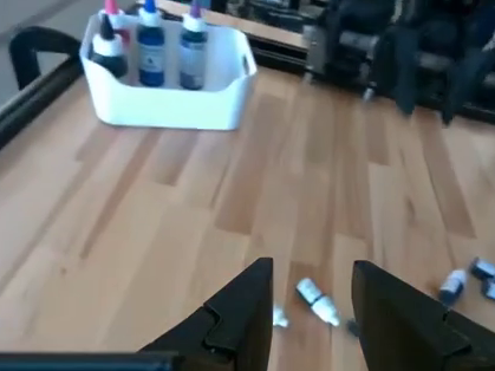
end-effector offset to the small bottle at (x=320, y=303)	0.8 inches to the right / 5.2 inches down / 7.5 inches forward
